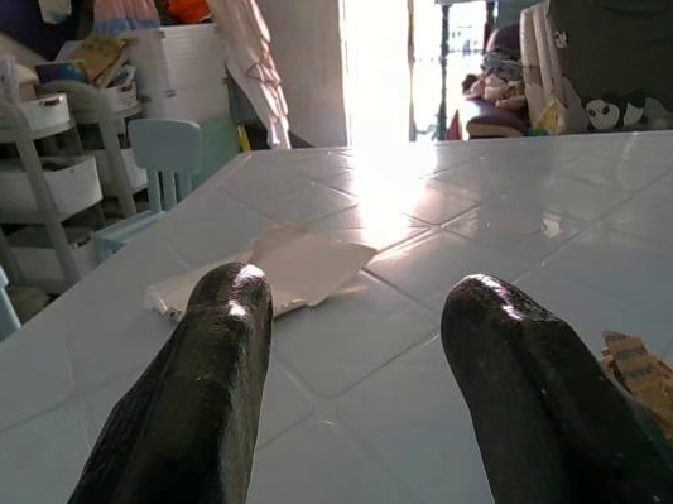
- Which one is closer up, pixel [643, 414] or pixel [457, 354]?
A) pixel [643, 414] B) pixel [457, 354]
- A
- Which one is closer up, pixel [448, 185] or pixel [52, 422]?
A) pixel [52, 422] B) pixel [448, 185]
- A
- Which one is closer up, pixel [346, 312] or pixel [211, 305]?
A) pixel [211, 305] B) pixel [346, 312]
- A
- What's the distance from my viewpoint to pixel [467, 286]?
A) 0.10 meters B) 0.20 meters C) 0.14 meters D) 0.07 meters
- A
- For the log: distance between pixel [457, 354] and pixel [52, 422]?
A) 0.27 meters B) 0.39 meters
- A
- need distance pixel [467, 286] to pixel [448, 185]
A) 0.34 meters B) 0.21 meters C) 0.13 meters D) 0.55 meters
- D
